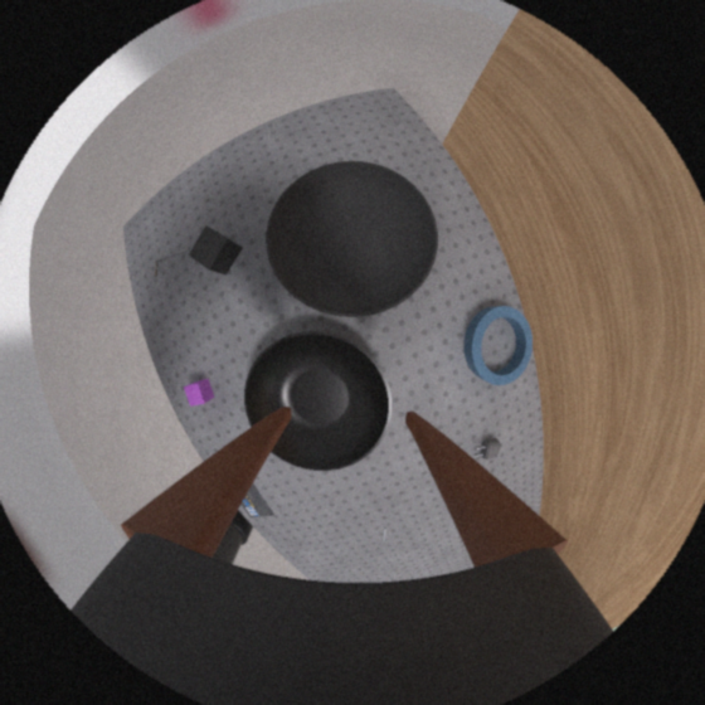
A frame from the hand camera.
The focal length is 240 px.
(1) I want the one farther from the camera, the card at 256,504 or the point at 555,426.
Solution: The point at 555,426.
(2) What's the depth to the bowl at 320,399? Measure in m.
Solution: 0.290 metres.
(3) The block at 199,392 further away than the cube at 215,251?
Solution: Yep.
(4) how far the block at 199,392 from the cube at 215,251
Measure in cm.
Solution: 17.8 centimetres.
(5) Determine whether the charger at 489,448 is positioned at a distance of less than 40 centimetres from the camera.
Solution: Yep.
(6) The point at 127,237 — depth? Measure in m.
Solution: 0.255 metres.
